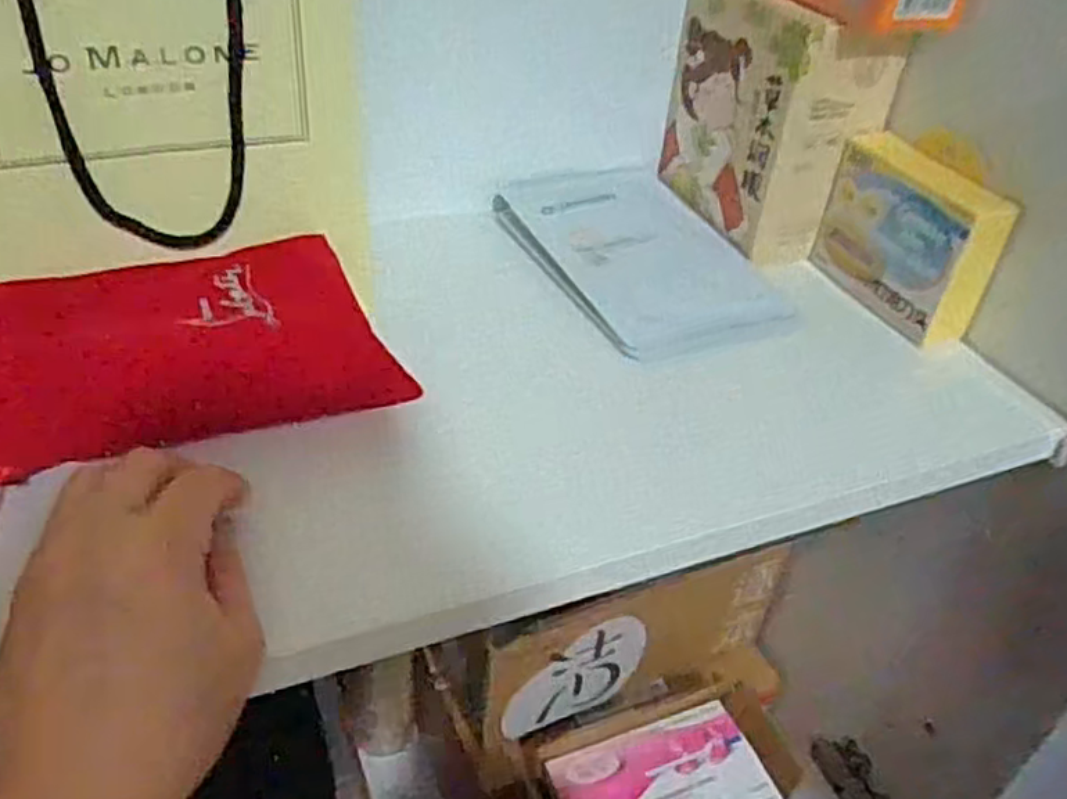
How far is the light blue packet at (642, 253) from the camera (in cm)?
51.3
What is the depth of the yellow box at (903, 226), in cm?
47.3
